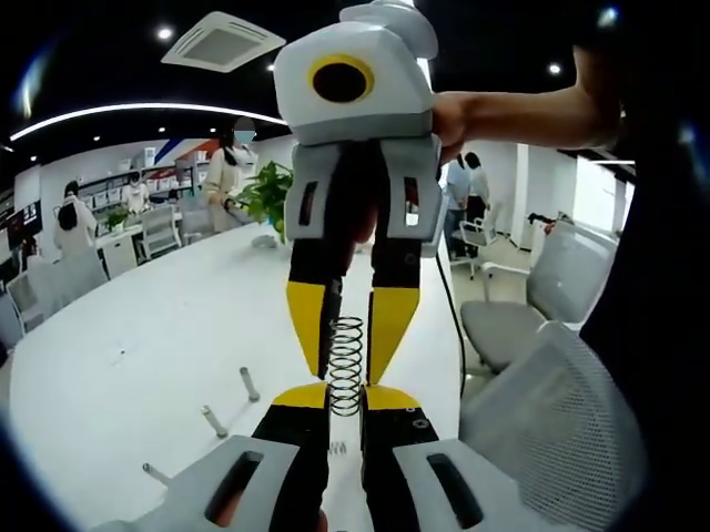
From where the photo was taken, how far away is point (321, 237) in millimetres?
112

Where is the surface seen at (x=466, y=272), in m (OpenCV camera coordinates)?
(1.571, -0.051, 2.860)

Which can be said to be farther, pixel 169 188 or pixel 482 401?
pixel 169 188

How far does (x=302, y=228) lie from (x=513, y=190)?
574.6cm

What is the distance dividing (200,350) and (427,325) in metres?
0.433

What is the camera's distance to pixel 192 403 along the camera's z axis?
0.786 ft

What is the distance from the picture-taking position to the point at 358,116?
95mm

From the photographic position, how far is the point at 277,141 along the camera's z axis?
5121 mm

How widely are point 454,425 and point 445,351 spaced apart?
0.485 ft

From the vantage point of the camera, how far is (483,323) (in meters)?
0.885

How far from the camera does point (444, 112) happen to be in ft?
0.425

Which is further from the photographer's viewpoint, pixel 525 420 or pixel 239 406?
pixel 239 406

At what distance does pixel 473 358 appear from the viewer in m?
1.226

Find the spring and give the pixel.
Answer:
[346, 360]

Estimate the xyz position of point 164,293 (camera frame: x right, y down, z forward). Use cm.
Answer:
(-54.1, 5.1, 53.4)

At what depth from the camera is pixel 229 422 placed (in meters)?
0.227

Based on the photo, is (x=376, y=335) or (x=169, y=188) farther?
(x=169, y=188)

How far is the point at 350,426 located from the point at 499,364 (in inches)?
26.73
